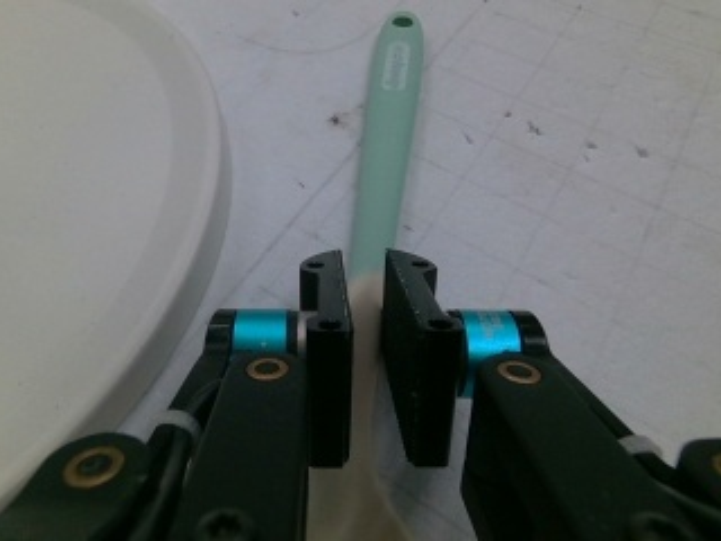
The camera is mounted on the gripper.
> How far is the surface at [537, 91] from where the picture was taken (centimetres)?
The surface at [537, 91] sits about 16 cm away.
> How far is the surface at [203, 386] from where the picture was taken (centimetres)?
The surface at [203, 386] sits about 7 cm away.
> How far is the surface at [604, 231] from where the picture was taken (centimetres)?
The surface at [604, 231] sits about 13 cm away.
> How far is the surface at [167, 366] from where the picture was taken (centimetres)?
The surface at [167, 366] sits about 10 cm away.
